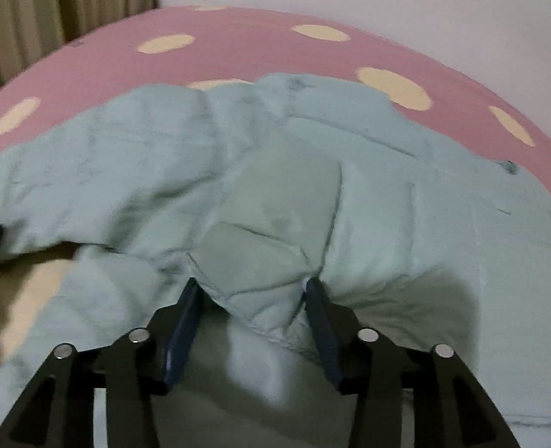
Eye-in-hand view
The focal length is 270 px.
the point at 290,208 depth estimate (m) ... 0.135
shallower of the point at 379,289 and the point at 263,2 ... point at 379,289
camera range to the point at 411,38 (m) ... 0.457
depth to the point at 70,100 (m) ... 0.241
the point at 290,208 / the point at 191,15 distance (m) ... 0.637
nearest pick (the point at 310,202, the point at 191,15) ... point at 310,202
spatial distance the point at 310,202 to the point at 379,289 (m) ... 0.057
estimated 3D distance, the point at 70,100 to the point at 411,38 (m) ... 0.680
